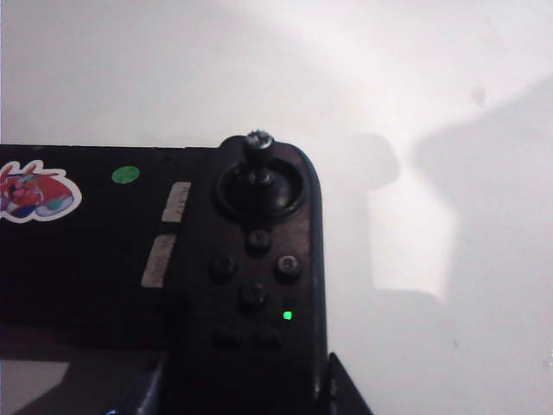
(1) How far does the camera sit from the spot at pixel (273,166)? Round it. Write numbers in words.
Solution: thirteen centimetres
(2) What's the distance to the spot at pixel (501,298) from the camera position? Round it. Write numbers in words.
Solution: fifteen centimetres
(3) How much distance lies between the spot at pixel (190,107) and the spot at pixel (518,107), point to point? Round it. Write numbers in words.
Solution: eighteen centimetres
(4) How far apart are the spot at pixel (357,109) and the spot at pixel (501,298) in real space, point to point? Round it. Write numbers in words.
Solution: twelve centimetres
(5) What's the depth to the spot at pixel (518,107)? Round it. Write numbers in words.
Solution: twenty-one centimetres
